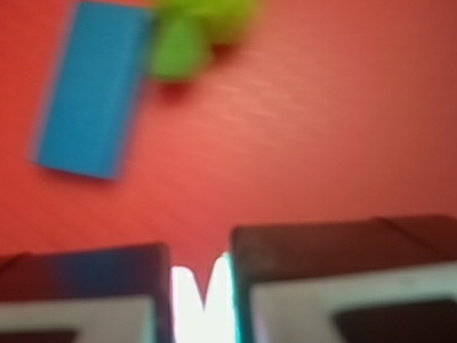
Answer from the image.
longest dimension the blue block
0.061m.
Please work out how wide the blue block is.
0.028m.
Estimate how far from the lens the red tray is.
0.158m.
